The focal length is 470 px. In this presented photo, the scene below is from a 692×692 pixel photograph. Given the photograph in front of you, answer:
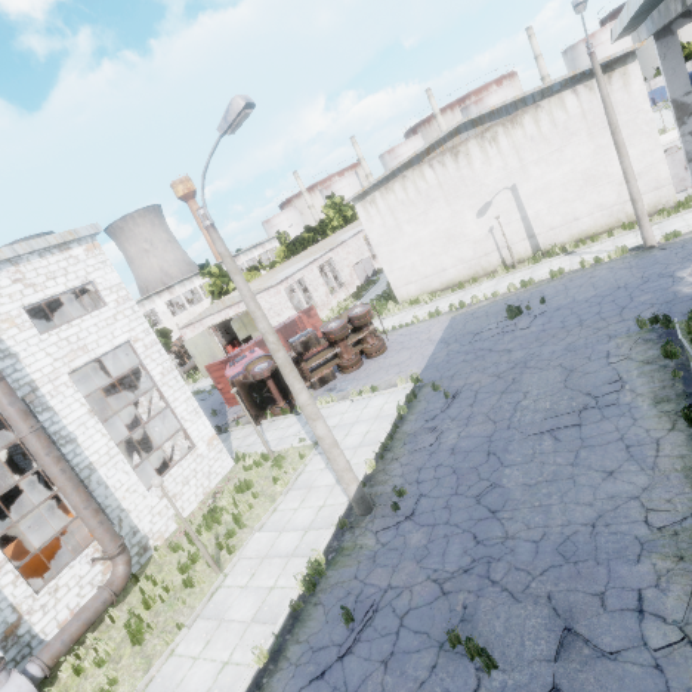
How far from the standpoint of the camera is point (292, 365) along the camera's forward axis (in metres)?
11.9

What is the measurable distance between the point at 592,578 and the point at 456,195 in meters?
24.7

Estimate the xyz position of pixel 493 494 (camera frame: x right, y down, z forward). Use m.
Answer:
(3.53, 3.58, 11.42)

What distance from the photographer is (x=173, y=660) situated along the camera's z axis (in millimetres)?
11072

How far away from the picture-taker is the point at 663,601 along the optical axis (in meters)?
7.42

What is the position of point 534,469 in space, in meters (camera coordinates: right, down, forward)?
(4.57, 3.01, 11.58)

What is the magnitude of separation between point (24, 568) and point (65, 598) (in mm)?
2863

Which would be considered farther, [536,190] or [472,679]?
[536,190]

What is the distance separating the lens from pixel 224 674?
997 cm

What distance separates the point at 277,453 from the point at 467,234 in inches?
726

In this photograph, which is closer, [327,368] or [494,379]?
[494,379]

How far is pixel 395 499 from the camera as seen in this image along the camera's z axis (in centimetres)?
1301

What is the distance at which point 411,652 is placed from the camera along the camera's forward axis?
27.9 ft

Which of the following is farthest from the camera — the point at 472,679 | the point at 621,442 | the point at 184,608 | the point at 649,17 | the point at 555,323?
the point at 555,323

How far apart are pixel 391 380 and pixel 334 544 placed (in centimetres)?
998

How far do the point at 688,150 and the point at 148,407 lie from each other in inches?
811

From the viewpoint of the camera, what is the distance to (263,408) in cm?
2400

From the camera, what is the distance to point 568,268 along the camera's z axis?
78.2 ft

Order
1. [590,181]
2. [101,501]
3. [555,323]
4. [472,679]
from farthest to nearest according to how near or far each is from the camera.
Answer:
[590,181] > [555,323] > [101,501] > [472,679]

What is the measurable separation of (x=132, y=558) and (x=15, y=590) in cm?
357

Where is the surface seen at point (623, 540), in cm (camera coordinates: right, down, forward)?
(505, 355, 872)

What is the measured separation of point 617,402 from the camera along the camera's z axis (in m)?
12.5

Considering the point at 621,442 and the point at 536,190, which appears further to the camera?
the point at 536,190
